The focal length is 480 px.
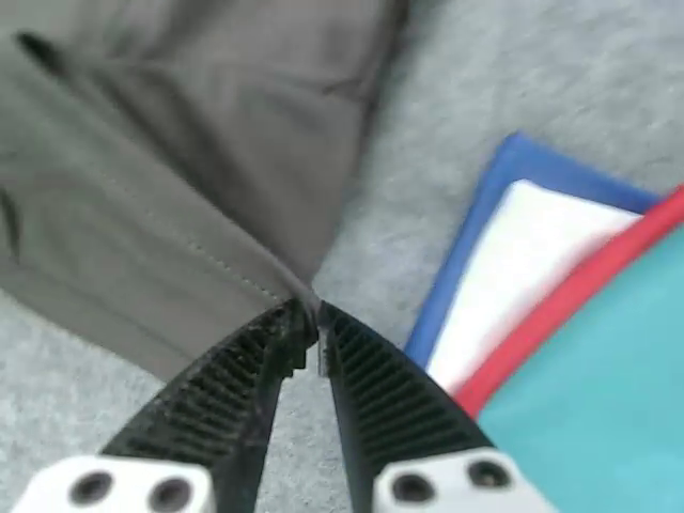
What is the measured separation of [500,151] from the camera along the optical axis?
169 mm

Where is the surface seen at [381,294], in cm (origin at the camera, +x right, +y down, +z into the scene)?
(1.9, 1.8, 19.6)

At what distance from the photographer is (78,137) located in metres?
0.168

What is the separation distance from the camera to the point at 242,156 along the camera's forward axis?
0.565 feet

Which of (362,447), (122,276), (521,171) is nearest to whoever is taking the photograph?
(362,447)

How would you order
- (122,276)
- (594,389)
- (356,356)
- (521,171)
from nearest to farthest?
1. (356,356)
2. (594,389)
3. (521,171)
4. (122,276)

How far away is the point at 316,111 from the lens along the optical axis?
0.543 ft

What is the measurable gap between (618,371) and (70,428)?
0.224 m

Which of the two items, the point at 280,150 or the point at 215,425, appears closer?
the point at 215,425

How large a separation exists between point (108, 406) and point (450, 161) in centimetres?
18.1

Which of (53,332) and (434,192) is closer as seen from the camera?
(434,192)

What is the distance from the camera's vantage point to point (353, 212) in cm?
18.3

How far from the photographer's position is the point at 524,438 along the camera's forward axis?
15.2 centimetres

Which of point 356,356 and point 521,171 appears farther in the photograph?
point 521,171

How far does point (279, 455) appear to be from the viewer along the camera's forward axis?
0.229 meters

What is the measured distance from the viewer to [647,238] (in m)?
0.149

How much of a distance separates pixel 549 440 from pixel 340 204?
0.343 ft

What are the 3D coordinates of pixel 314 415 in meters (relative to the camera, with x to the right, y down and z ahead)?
(-0.009, 0.074, 0.220)

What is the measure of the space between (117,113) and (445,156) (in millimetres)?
116

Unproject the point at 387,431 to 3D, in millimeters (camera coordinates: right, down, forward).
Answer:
(10, 33, 89)

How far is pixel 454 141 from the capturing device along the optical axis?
174mm

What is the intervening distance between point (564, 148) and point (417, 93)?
5.7 centimetres

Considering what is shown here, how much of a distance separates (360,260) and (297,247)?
0.084 ft
